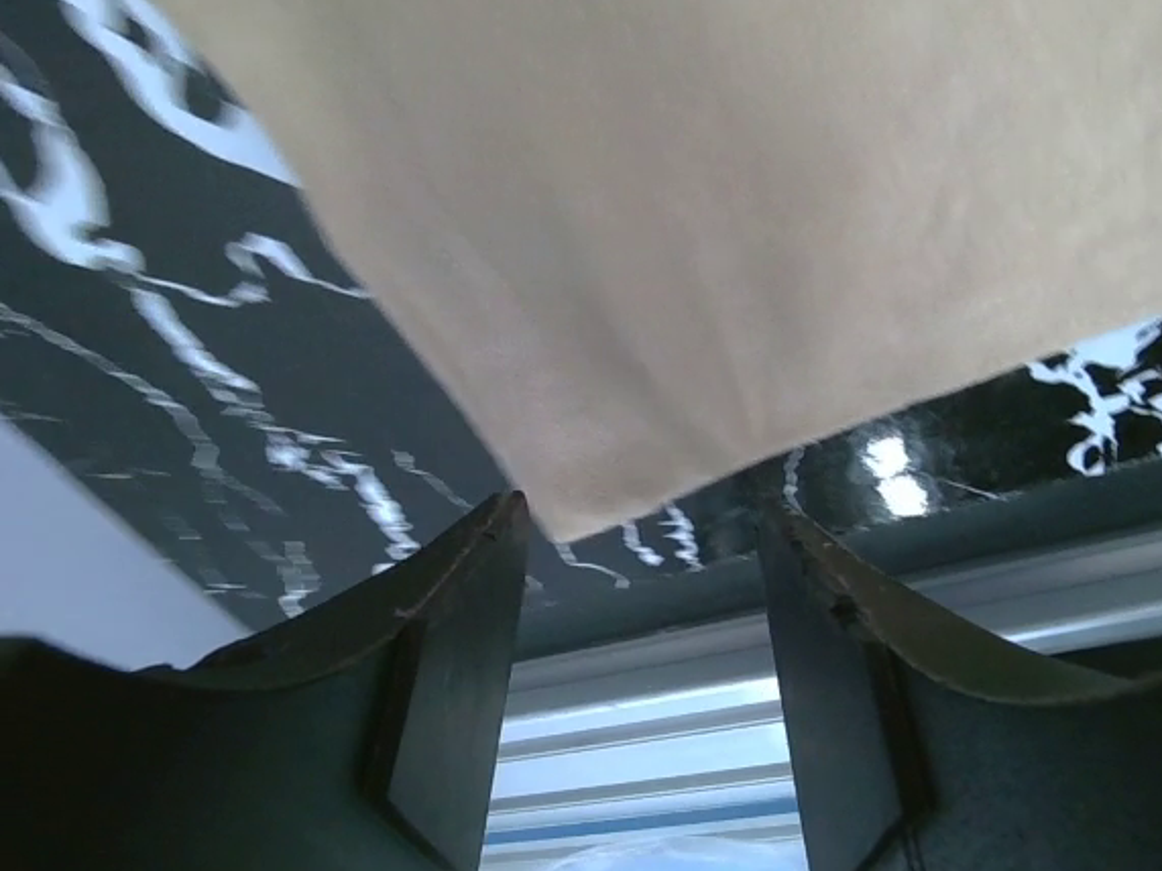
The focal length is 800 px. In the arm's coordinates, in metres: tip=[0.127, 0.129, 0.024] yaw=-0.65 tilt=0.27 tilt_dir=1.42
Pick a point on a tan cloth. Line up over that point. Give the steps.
Tan cloth: pixel (699, 196)
Where the gripper would land: (654, 470)
Offset right in the image ≈ 0.006 m
Offset up in the image ≈ 0.058 m
Image right, in the arm's axes = (cos(yaw), sin(yaw)) = (cos(-0.65), sin(-0.65)) = (0.796, -0.605)
Image up, in the arm's axes = (-sin(yaw), cos(yaw)) = (0.605, 0.796)
Move = offset right × image right + offset up × image up = 0.006 × (0.796, -0.605) + 0.058 × (0.605, 0.796) = (0.040, 0.043) m
New position = tip + move = (0.127, 0.129) + (0.040, 0.043) = (0.167, 0.172) m
Distance to move = √(0.040² + 0.043²) = 0.059 m
Lined up already (within 0.02 m)? 0.059 ≥ 0.02, so no
